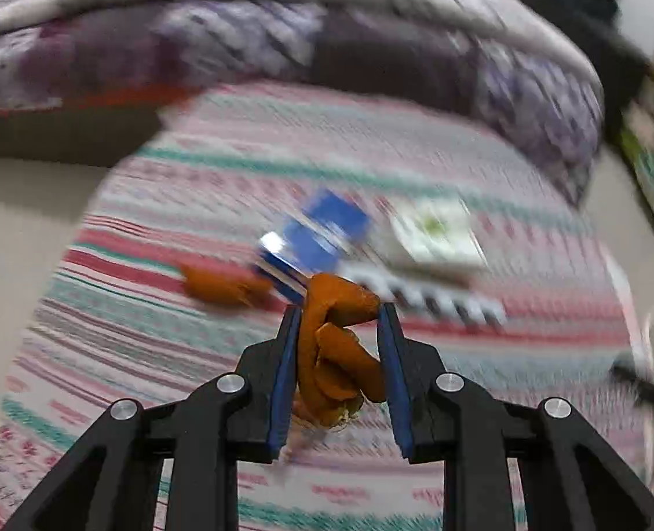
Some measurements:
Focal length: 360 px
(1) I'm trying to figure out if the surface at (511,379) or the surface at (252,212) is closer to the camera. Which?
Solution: surface at (511,379)
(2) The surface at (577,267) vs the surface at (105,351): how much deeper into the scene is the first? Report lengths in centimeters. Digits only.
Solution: 9.1
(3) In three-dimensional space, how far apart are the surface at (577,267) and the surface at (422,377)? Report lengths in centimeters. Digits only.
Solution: 36.4
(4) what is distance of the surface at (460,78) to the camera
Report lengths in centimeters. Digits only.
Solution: 45.0
